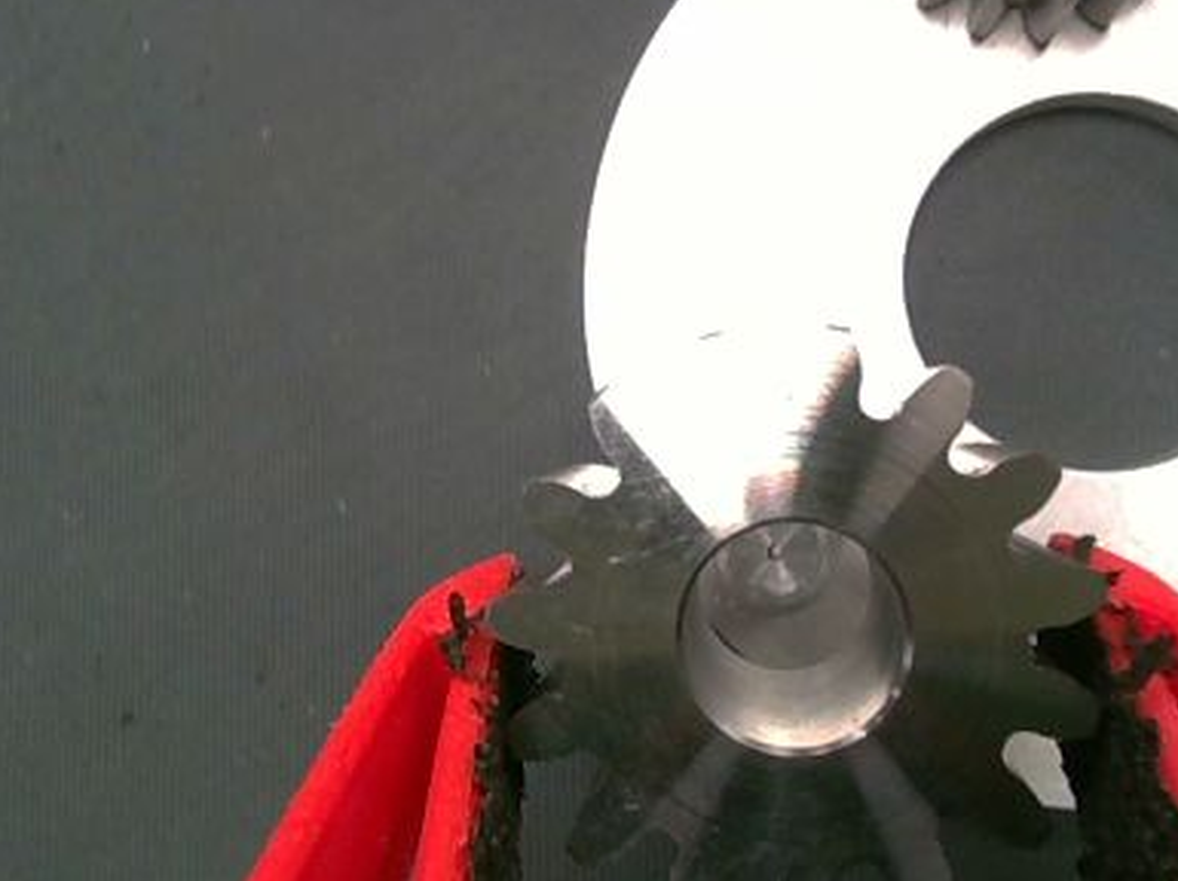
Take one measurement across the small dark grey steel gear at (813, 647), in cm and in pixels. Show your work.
Physical size ~ 3.6 cm
Edge pixels: (566, 565), (1071, 733)
Size in pixels = sqrt((1071 - 566)**2 + (733 - 565)**2) = 532 px
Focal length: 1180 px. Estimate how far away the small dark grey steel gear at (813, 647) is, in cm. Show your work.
Distance from the camera = focal length * physical size / size in pixels = 1180 * 3.6 / 532 = 8.0 cm
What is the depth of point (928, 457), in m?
0.08
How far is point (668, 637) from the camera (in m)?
0.08
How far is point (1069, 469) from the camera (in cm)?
15.6
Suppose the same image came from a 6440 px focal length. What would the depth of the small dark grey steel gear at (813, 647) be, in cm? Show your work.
Distance from the camera = focal length * physical size / size in pixels = 6440 * 3.6 / 532 = 43.6 cm
